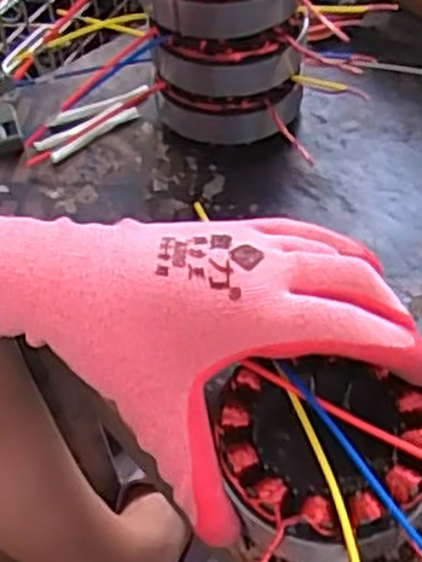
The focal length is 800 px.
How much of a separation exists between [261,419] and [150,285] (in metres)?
0.091

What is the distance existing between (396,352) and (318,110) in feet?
0.735

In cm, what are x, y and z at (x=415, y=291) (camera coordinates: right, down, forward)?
(10.0, 0.5, 39.2)

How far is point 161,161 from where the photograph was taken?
18.06 inches

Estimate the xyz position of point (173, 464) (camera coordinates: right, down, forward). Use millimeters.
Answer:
(-14, 67, 300)

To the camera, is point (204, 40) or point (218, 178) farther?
point (218, 178)

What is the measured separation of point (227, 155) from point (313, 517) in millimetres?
232

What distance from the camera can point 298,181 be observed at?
444 millimetres

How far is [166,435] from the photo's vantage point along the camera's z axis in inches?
11.70

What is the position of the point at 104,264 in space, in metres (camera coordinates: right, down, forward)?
(-0.038, -0.006, 0.290)

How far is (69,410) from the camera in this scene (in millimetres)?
609

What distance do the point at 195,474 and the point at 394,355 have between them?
0.085m

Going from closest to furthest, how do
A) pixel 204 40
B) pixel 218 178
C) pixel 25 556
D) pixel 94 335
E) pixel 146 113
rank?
1. pixel 94 335
2. pixel 204 40
3. pixel 218 178
4. pixel 146 113
5. pixel 25 556

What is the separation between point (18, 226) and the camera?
0.996 feet

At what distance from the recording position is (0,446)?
47.3 centimetres

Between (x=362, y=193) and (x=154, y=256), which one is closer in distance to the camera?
(x=154, y=256)

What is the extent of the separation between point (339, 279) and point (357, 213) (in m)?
0.129

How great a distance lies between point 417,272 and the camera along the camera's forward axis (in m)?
0.398

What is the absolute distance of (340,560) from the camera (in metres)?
0.295

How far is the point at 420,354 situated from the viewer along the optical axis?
0.992 ft

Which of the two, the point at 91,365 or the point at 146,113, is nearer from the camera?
the point at 91,365

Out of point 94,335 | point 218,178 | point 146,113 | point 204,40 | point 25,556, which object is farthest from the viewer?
point 25,556

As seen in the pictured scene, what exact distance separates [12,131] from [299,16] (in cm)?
18.1
